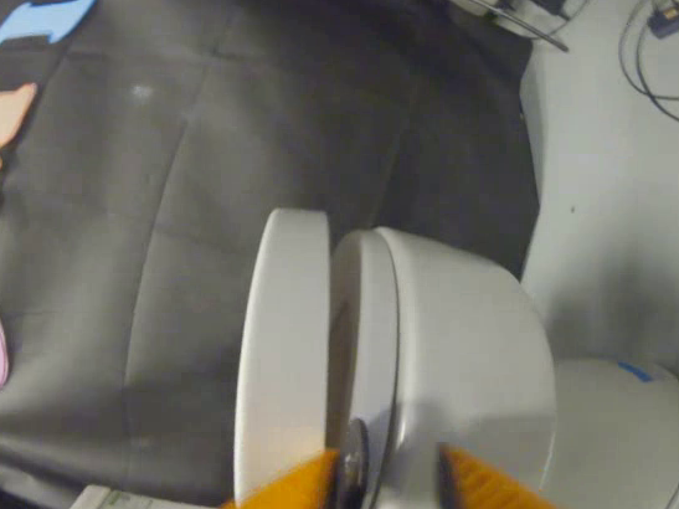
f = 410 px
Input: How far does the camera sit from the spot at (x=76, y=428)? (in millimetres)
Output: 671
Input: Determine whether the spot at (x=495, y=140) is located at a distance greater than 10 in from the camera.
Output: yes
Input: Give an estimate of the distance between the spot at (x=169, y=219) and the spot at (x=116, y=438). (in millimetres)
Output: 534
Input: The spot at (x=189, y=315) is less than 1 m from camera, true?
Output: yes
